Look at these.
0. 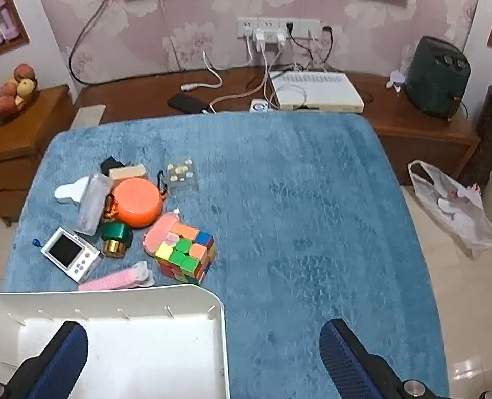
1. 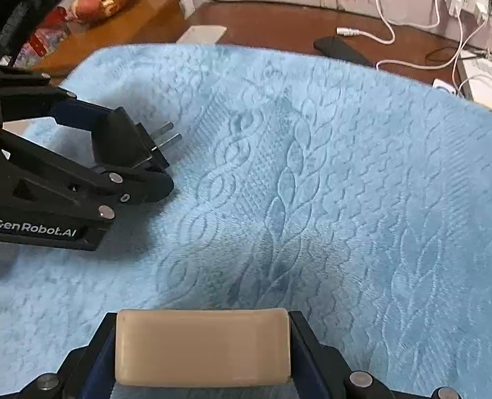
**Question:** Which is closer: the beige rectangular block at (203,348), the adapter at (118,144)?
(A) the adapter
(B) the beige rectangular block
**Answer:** B

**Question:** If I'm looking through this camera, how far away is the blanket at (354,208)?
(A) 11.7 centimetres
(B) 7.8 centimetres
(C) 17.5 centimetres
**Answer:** C

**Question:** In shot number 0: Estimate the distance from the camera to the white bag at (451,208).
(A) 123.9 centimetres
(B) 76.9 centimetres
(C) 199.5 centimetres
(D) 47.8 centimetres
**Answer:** A

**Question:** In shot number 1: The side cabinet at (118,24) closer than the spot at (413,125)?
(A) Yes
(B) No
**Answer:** B

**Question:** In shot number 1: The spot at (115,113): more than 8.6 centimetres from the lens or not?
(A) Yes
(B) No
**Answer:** A

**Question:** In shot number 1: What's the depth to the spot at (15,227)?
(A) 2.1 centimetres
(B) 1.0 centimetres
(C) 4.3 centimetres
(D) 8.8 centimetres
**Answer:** D

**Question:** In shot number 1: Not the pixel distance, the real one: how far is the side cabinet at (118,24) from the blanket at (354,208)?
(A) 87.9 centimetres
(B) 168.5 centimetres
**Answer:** A

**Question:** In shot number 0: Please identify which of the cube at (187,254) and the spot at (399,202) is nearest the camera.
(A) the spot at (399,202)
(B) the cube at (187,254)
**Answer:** B

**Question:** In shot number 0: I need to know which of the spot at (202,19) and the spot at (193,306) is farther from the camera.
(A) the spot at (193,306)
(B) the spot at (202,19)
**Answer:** B

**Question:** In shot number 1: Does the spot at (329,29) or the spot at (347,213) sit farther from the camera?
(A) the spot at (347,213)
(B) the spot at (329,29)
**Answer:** B

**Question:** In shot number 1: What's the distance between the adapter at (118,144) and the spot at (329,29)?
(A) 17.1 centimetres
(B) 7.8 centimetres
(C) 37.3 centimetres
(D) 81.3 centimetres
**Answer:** D

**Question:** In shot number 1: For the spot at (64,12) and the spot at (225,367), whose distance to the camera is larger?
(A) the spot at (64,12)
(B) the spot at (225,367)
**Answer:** A

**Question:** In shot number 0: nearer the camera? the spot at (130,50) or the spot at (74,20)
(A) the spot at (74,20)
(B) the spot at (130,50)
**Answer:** A

